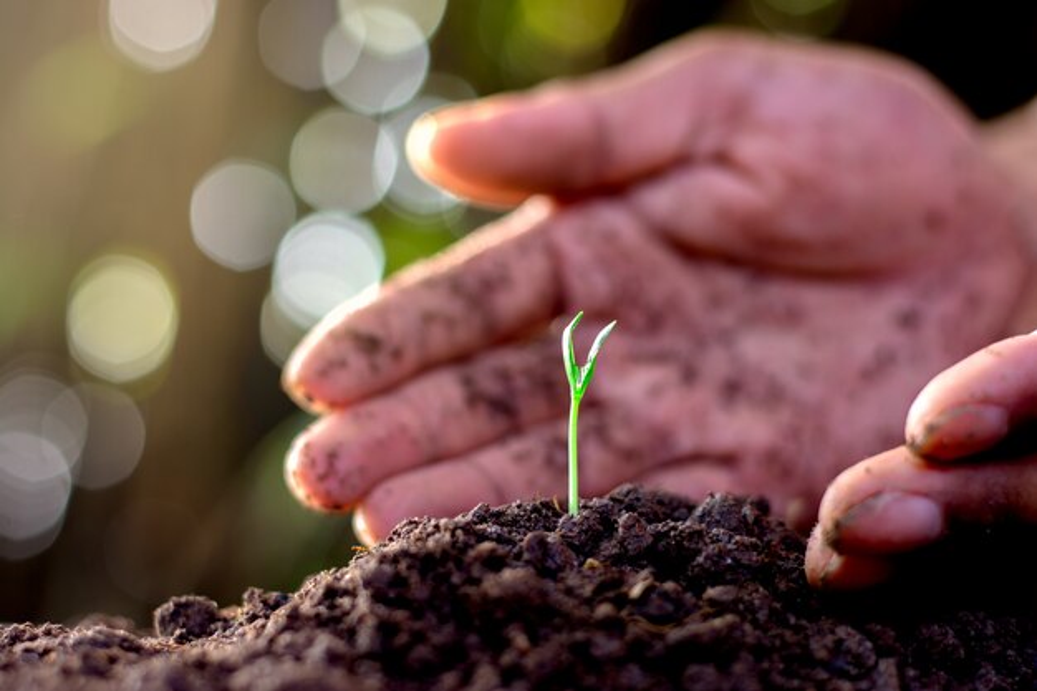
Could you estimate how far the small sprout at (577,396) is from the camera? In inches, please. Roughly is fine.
Roughly 13 in.
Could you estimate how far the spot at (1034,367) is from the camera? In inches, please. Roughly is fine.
Roughly 13 in.
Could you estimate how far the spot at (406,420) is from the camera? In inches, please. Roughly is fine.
Roughly 17 in.
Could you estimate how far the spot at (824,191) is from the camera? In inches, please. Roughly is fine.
Roughly 20 in.
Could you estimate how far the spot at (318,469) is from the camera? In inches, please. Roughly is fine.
Roughly 16 in.
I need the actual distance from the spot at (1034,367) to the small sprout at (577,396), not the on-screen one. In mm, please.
Roughly 91 mm.
